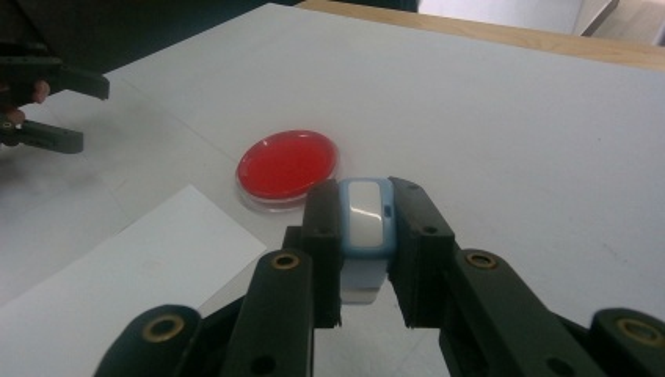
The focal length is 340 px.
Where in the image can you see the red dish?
[287, 167]

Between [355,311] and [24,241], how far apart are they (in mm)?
265

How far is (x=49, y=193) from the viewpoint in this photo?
0.987 ft

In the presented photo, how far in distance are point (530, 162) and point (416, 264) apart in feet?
0.67

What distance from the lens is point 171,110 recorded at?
377 mm

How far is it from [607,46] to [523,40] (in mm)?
83

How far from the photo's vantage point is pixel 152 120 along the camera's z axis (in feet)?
1.21

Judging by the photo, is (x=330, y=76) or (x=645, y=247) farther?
(x=330, y=76)

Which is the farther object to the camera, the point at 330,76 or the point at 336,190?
the point at 330,76

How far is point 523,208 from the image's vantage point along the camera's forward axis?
0.689 feet

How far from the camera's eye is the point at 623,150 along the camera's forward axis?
23.1cm

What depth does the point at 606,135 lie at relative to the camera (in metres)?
0.24

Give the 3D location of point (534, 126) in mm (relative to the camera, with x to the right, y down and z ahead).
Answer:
(156, -48, 262)

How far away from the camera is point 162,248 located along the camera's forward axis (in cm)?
23.3

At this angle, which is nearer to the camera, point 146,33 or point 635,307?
point 635,307

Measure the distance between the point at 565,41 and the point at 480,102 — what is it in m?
0.19

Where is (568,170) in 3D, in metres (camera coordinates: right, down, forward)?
(0.157, -0.012, 0.225)

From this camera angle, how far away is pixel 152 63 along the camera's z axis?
19.18 inches
